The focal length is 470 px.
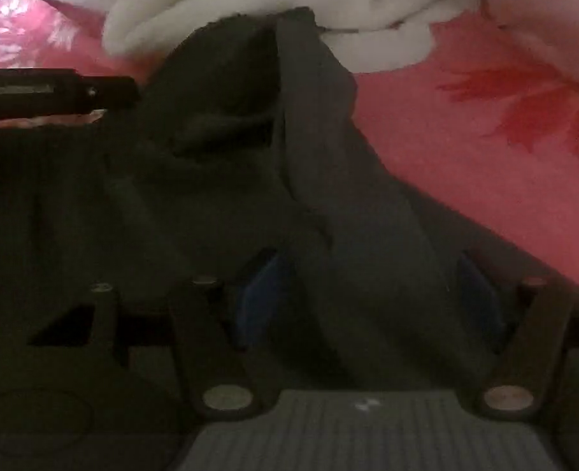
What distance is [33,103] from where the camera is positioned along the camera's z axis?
225mm

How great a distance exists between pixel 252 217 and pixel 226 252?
0.68 inches

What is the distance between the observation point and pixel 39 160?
24.0 centimetres

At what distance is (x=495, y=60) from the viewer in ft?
0.906

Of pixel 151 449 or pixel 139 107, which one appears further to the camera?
pixel 139 107

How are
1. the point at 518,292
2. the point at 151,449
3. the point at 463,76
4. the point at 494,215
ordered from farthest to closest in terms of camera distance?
the point at 463,76, the point at 494,215, the point at 518,292, the point at 151,449

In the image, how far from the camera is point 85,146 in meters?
0.244

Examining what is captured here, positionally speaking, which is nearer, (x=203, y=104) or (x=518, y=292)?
(x=518, y=292)

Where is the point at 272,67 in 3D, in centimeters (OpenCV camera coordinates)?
(-1.0, -8.0, 21.9)

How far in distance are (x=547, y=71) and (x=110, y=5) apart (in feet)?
0.966

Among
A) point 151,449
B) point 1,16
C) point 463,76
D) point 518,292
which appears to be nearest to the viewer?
point 151,449

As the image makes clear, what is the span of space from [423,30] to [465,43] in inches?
1.36

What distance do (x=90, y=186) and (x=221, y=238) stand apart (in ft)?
0.291

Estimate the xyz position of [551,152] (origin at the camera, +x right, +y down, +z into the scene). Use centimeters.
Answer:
(14.3, -4.3, 22.8)

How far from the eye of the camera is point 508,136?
24.0cm

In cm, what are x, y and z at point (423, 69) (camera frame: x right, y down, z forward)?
(8.6, -10.7, 28.3)

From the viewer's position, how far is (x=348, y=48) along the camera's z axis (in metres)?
0.308

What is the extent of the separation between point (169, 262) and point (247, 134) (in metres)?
0.074

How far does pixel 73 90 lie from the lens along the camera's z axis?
0.784 feet

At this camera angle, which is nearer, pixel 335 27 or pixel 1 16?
pixel 335 27

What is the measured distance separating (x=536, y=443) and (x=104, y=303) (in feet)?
0.260

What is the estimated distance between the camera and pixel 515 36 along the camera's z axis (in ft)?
0.810

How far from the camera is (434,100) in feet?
0.873
